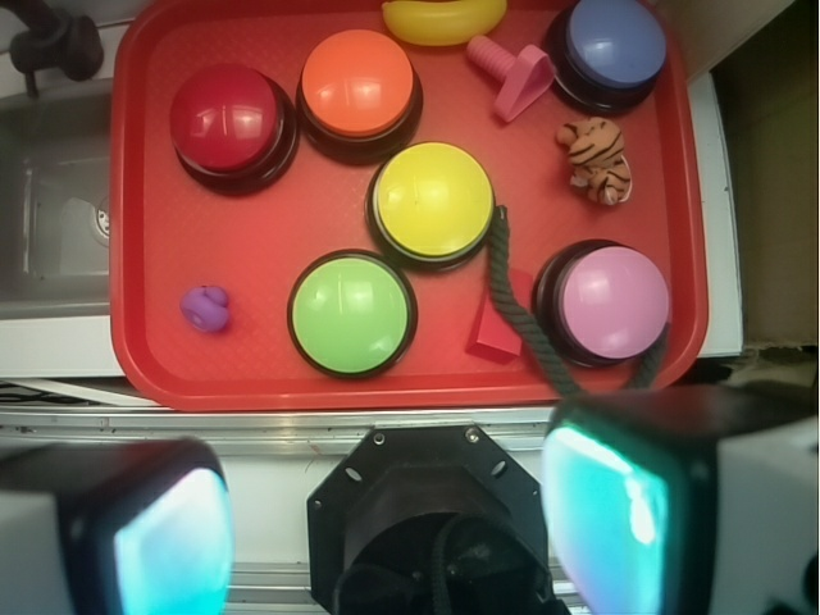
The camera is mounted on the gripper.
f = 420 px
width of the orange button at column 360, row 86?
Options: 0.077 m | 0.023 m | 0.141 m | 0.042 m
0.077 m

Camera distance of the red tray at column 142, row 155?
Options: 0.203 m | 0.316 m
0.316 m

